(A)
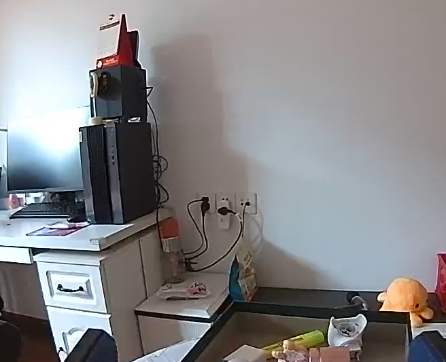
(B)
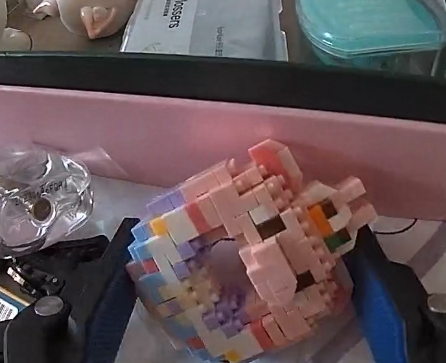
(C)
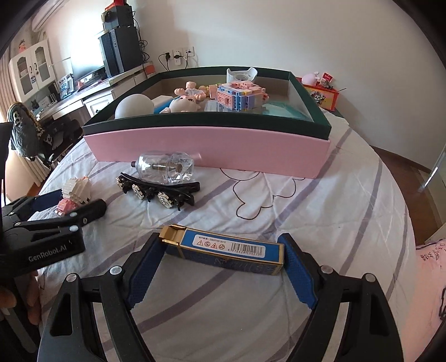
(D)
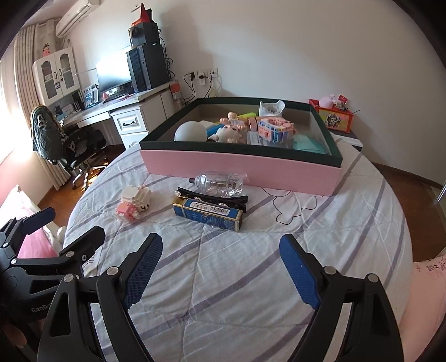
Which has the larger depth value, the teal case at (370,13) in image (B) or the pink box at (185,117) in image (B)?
The teal case.

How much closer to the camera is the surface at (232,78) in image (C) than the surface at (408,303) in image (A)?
99 cm.

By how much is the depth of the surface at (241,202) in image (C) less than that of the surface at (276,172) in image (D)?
6 cm.

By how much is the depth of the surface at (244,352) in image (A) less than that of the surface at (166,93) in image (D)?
60 cm.

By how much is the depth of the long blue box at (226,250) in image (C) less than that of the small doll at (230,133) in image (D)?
16 cm.

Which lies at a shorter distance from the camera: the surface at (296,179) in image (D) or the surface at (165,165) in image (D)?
The surface at (296,179) in image (D).

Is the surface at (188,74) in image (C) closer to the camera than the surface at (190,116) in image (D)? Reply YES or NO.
YES.

